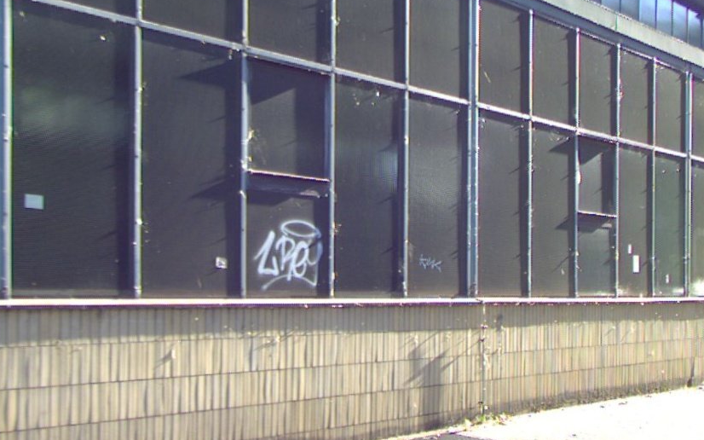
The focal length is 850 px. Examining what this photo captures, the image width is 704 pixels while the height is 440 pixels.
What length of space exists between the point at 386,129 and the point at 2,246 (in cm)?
381

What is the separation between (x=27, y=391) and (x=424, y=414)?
13.0 feet

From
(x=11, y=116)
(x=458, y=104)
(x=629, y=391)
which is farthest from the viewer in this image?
(x=629, y=391)

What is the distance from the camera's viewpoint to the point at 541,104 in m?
9.84

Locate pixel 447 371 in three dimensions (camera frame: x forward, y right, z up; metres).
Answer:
(8.23, 0.91, -1.41)

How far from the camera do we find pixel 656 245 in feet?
38.1

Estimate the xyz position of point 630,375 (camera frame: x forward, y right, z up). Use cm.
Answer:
(1077, 341, -187)

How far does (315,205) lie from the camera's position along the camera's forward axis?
7262mm

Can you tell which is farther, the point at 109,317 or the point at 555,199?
the point at 555,199

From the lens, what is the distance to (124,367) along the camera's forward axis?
568cm

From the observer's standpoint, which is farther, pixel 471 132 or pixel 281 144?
pixel 471 132

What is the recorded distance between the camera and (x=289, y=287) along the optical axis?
274 inches

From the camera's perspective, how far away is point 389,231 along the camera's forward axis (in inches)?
309

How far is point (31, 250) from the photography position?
212 inches

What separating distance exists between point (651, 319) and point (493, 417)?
373 cm

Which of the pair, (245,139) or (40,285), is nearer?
(40,285)

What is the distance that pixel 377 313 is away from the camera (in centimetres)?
756

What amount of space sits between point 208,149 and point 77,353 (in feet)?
6.01

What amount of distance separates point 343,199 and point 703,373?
24.0 feet

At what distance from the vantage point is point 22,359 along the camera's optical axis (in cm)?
517

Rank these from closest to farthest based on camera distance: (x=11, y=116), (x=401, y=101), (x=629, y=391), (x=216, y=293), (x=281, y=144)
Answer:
1. (x=11, y=116)
2. (x=216, y=293)
3. (x=281, y=144)
4. (x=401, y=101)
5. (x=629, y=391)

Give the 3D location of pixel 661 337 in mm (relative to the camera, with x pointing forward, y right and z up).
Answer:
(11444, 4010, -1490)

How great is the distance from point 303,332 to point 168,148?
6.10ft
